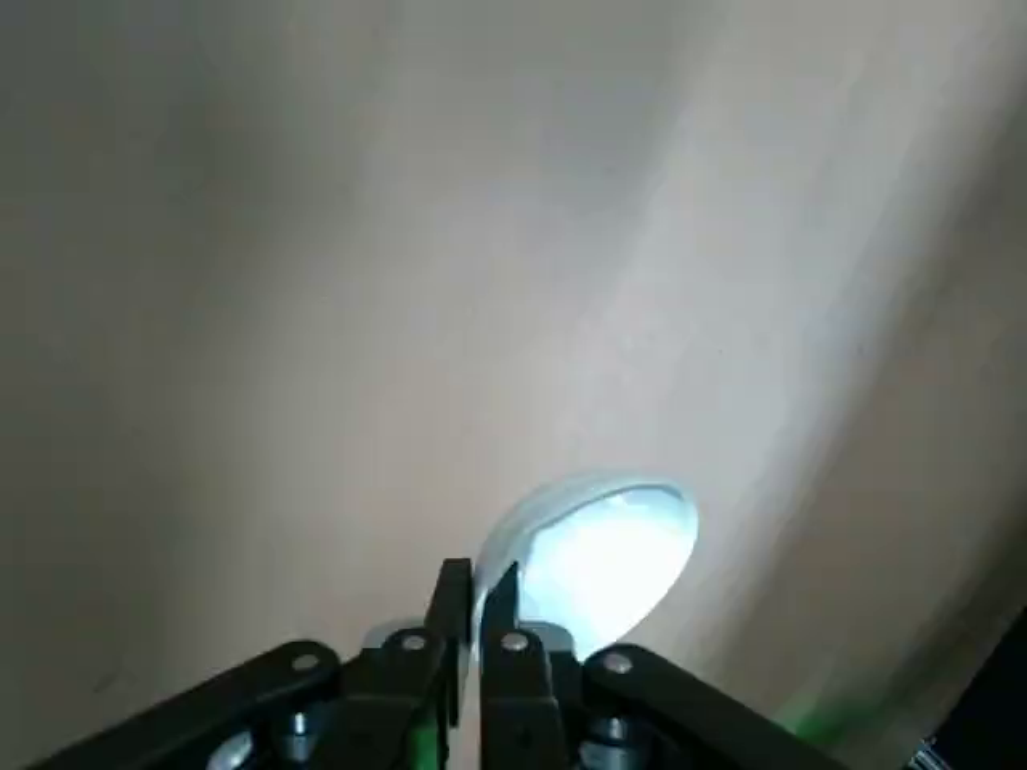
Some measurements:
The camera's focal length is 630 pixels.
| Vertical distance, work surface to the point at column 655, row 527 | 0.21 m |
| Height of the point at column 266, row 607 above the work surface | 0.00 m |
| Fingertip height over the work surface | 0.20 m |
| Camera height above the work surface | 0.31 m |
